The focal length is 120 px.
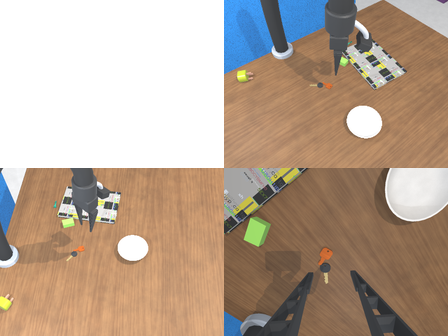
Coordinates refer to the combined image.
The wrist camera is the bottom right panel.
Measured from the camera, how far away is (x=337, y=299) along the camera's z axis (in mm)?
295

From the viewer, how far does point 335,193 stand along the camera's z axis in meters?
0.204

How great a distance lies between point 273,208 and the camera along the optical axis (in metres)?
0.211

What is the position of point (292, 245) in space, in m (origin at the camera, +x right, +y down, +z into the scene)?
(-0.085, -0.013, 0.238)

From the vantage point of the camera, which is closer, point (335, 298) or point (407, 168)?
point (407, 168)

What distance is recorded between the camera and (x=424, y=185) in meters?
0.197

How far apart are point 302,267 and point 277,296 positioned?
10.2cm

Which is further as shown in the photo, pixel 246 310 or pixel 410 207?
pixel 246 310

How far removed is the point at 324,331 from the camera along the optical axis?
0.341 metres

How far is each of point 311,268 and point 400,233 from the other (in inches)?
7.57

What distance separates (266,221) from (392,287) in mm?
299

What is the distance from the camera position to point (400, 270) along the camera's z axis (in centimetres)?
26.5

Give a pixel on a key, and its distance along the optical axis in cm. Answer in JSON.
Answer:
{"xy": [325, 271], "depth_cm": 25.9}

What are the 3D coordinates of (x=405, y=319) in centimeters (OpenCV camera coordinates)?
(18.7, 18.0, 32.6)

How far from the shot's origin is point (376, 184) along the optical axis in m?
0.199

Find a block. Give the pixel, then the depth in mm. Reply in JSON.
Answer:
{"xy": [257, 231], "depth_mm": 209}

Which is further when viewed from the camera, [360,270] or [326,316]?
[326,316]

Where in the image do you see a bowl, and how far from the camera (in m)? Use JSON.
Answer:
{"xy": [416, 192], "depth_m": 0.201}

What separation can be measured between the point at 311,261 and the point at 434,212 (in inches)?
9.22

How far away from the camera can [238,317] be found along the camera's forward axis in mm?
313
